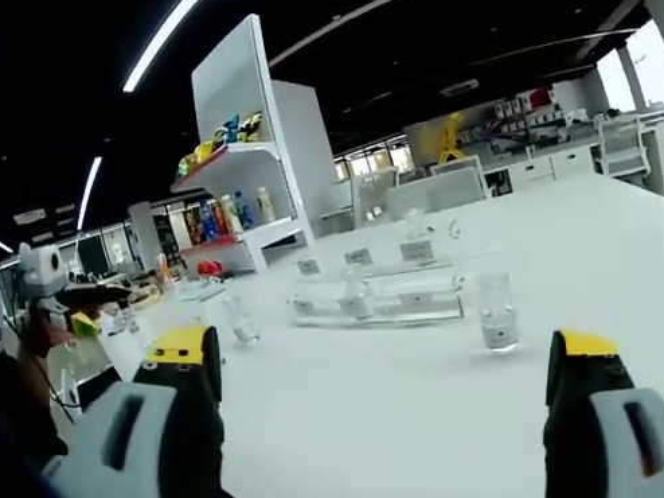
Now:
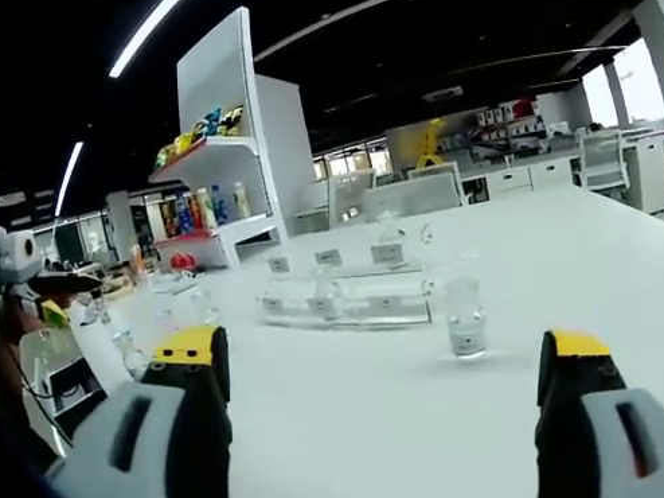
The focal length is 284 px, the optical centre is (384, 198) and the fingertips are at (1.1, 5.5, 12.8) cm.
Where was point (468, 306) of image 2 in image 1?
[500, 299]
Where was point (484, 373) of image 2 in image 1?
[517, 365]
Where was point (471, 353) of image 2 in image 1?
[503, 346]
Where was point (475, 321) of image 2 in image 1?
[507, 313]
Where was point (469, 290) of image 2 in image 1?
[500, 283]
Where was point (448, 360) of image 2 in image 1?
[481, 353]
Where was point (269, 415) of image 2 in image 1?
[302, 415]
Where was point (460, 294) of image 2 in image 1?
[492, 287]
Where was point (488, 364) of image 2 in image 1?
[521, 356]
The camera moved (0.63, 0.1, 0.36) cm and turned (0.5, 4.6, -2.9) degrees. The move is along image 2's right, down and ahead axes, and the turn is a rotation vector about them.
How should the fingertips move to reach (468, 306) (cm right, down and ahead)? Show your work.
Match in image 1: (500, 299)
Lens distortion: too large to triangulate
Depth: about 27.3 cm
Right of the camera: about 8.8 cm
Down from the camera: about 11.3 cm
From the fingertips = (right, down, depth) - fingertips = (8.8, 11.3, 27.3) - (1.1, 5.5, 12.8) = (7.7, 5.8, 14.5) cm
Between the fingers? no
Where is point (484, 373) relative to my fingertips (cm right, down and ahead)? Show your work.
Match in image 1: (517, 365)
Lens distortion: too large to triangulate
Depth: about 24.1 cm
Right of the camera: about 10.4 cm
Down from the camera: about 18.2 cm
From the fingertips = (right, down, depth) - fingertips = (10.4, 18.2, 24.1) - (1.1, 5.5, 12.8) = (9.3, 12.7, 11.3) cm
Between the fingers? no
